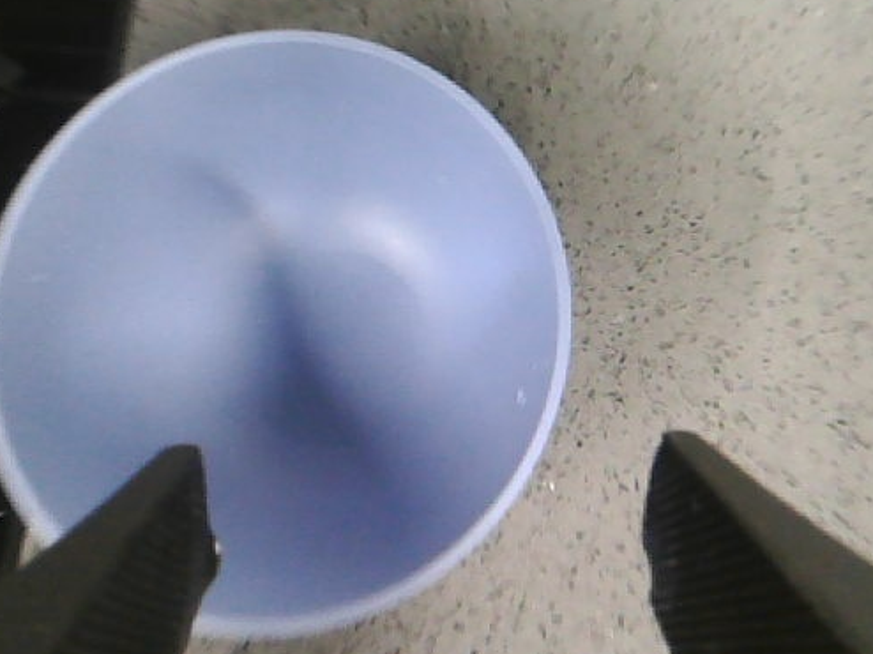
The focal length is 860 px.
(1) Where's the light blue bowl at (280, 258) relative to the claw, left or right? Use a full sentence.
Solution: With the gripper as reference, the light blue bowl at (280, 258) sits to the left.
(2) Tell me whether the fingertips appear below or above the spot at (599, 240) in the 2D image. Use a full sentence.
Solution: In the 2D image, the fingertips are below the spot at (599, 240).
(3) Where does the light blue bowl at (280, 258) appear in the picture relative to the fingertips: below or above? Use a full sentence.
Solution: In the picture, the light blue bowl at (280, 258) is above the fingertips.
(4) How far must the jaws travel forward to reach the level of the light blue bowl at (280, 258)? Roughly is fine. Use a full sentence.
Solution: Along the gripper's pointing direction, the light blue bowl at (280, 258) lies ahead of the fingertips by 16 cm.
